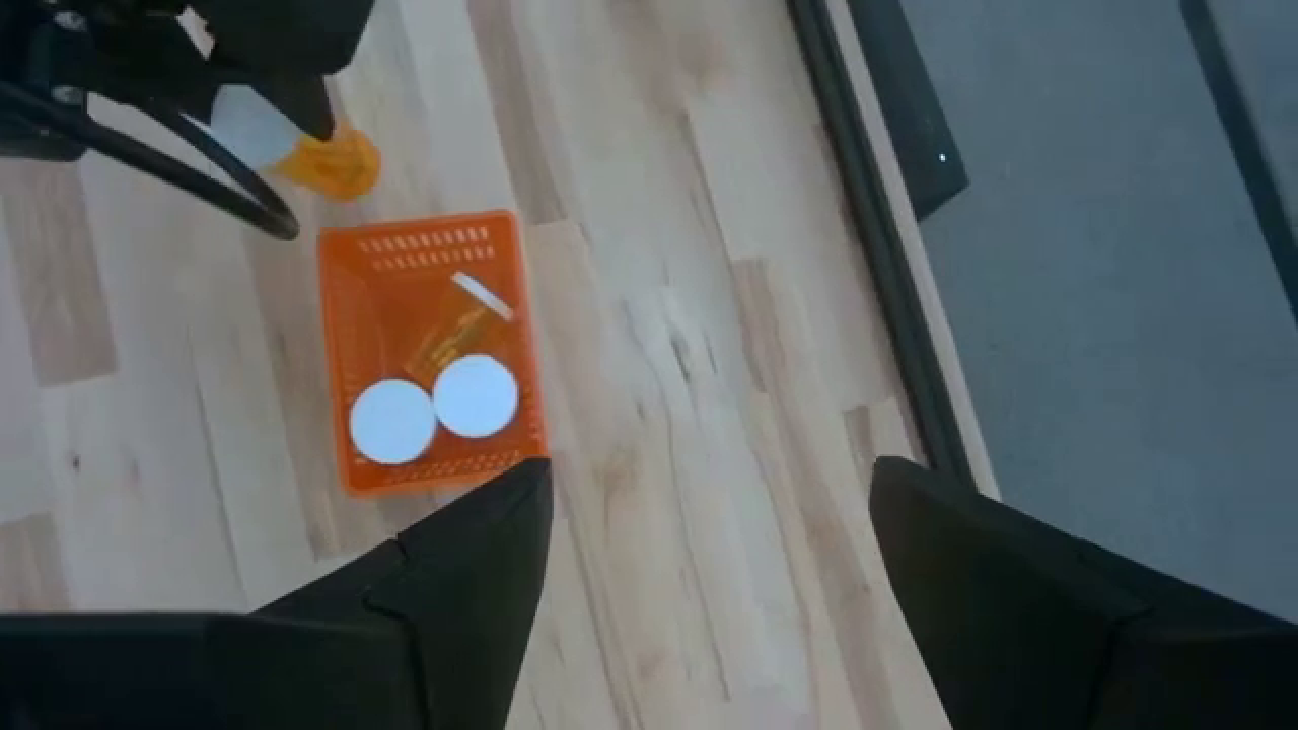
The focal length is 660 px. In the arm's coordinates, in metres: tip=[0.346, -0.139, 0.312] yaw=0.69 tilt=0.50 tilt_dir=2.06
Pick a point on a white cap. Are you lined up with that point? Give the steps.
White cap: at (394, 422)
Spot straight below the gripper: (609, 462)
Offset right in the image ≈ -0.119 m
Offset up in the image ≈ 0.022 m
Image right, in the arm's axes = (cos(yaw), sin(yaw)) = (cos(0.69), sin(0.69)) = (0.771, 0.637)
Image up, in the arm's axes = (-sin(yaw), cos(yaw)) = (-0.637, 0.771)
Move = offset right * image right + offset up * image up = -0.119 * (0.771, 0.637) + 0.022 * (-0.637, 0.771) = (-0.106, -0.059) m
Goal = tip + move = (0.346, -0.139) + (-0.106, -0.059) = (0.240, -0.198) m
Length of the move = sqrt((-0.106)^2 + (-0.059)^2) = 0.121 m
Lined up (within 0.02 m)? 0.121 >= 0.02, so no
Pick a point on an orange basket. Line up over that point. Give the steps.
Orange basket: at (390, 264)
Spot straight below the gripper: (609, 462)
Offset right in the image ≈ -0.140 m
Offset up in the image ≈ 0.124 m
Image right, in the arm's axes = (cos(yaw), sin(yaw)) = (cos(0.69), sin(0.69)) = (0.771, 0.637)
Image up, in the arm's axes = (-sin(yaw), cos(yaw)) = (-0.637, 0.771)
Move = offset right * image right + offset up * image up = -0.140 * (0.771, 0.637) + 0.124 * (-0.637, 0.771) = (-0.187, 0.006) m
Goal = tip + move = (0.346, -0.139) + (-0.187, 0.006) = (0.159, -0.133) m
Length of the move = sqrt((-0.187)^2 + 0.006^2) = 0.187 m
Lined up already (within 0.02 m)? 0.187 >= 0.02, so no
